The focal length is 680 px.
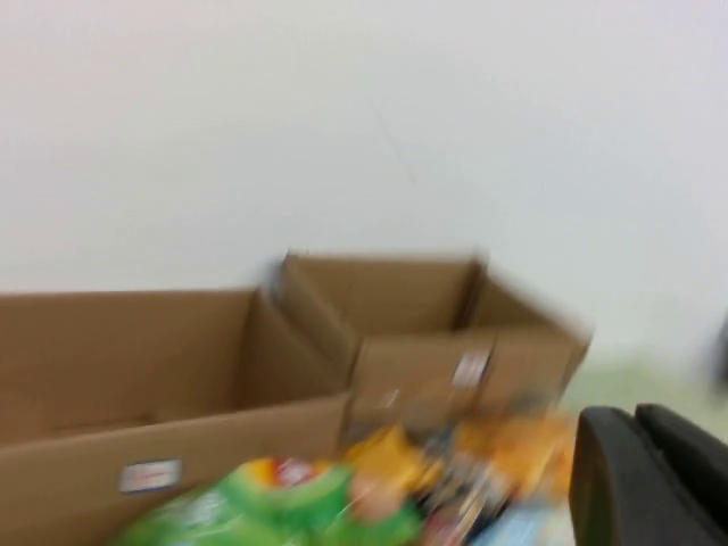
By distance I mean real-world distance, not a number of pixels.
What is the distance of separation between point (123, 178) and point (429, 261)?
36.7 cm

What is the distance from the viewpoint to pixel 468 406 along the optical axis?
69.3 cm

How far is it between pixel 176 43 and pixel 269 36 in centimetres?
8.4

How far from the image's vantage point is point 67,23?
0.545m

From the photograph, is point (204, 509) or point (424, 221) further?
point (424, 221)

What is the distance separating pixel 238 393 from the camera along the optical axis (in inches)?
29.62

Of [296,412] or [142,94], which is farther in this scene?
[142,94]

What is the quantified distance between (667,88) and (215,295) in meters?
0.644

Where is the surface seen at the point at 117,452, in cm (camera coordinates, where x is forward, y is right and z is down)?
(46.9, -16.4, 11.5)

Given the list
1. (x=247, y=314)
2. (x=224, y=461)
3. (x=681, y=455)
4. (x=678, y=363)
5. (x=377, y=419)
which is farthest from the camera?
(x=678, y=363)

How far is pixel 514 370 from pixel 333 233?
24.2 centimetres

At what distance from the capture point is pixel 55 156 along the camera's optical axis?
1.914 ft

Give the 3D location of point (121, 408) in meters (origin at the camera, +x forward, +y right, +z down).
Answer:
(0.704, -0.243, 0.129)

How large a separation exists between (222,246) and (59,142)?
0.592 ft

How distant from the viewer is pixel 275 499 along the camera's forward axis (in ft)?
1.477

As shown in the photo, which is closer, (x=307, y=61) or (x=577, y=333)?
(x=307, y=61)

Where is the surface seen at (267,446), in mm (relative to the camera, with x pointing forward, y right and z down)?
(541, -73, 129)

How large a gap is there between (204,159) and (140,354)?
8.06 inches

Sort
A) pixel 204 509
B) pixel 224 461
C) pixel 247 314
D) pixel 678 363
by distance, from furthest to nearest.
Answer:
1. pixel 678 363
2. pixel 247 314
3. pixel 224 461
4. pixel 204 509

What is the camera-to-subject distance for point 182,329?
2.297ft

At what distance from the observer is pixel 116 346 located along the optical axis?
671 mm

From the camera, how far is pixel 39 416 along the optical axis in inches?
26.04

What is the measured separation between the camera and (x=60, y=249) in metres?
0.620
